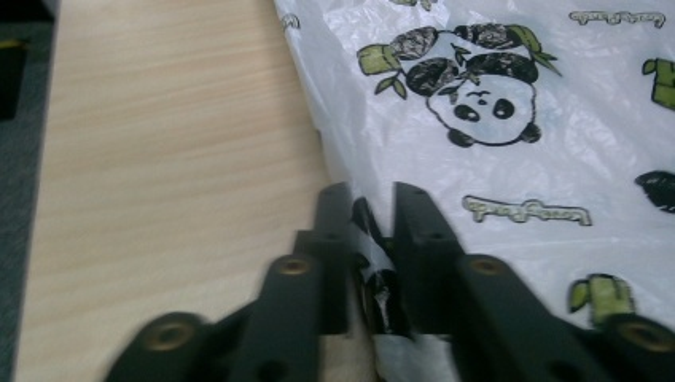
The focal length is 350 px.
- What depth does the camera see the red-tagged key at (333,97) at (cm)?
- I don't see any red-tagged key in this image.
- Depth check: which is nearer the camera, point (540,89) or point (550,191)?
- Point (550,191) is the nearer one.
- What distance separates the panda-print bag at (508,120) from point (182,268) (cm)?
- Roughly 13.1 cm.
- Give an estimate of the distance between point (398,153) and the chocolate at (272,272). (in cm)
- I don't see the chocolate anywhere in the frame.
